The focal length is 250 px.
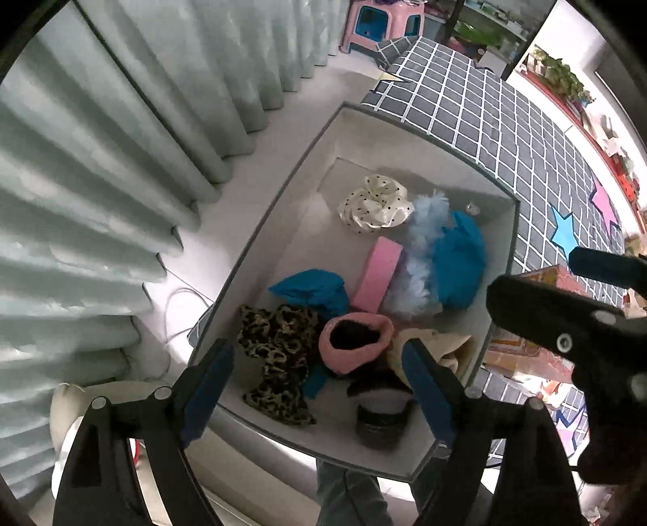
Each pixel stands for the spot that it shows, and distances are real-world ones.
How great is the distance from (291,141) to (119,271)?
789mm

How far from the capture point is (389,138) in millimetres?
214

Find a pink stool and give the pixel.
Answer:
(380,24)

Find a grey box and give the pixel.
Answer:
(291, 202)

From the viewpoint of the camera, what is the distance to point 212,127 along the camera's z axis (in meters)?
0.664

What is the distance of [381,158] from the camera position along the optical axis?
0.820 feet

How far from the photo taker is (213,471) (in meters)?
0.486

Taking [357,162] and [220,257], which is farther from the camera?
[220,257]

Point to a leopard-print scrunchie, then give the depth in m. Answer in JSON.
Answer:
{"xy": [279, 356], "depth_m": 0.182}

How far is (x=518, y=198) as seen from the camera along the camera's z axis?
17.7 centimetres

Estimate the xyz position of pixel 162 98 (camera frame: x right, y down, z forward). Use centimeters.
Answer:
(-37.2, -42.5, 39.1)

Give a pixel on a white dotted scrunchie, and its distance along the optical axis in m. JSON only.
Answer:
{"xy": [373, 204], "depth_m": 0.217}

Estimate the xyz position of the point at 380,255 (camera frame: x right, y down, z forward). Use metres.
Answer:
(0.058, -0.019, 0.222)

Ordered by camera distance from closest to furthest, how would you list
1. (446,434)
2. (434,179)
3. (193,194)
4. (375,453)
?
1. (446,434)
2. (375,453)
3. (434,179)
4. (193,194)

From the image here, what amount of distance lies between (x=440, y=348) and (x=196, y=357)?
187 millimetres

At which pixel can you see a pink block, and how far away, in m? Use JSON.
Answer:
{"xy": [378, 273], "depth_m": 0.220}

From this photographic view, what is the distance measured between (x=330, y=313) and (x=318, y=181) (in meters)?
0.143

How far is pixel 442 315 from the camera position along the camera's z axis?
0.790 feet

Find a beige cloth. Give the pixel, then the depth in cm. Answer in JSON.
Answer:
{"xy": [449, 347], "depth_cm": 17.0}

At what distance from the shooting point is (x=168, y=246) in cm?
76.4

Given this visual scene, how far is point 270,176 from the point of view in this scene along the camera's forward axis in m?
0.873

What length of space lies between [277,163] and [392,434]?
92.9 centimetres

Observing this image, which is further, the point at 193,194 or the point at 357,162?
the point at 193,194
